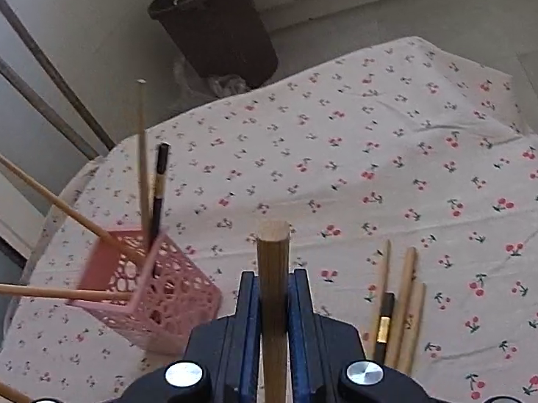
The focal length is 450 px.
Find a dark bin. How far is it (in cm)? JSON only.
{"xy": [214, 23], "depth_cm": 100.6}
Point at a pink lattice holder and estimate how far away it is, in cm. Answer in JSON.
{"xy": [173, 295], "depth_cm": 34.2}
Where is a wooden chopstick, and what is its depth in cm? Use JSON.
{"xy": [88, 295], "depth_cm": 32.8}
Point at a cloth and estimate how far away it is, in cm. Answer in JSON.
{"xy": [402, 139], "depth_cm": 42.8}
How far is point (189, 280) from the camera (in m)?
0.362
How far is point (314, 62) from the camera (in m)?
1.135
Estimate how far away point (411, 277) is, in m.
0.332
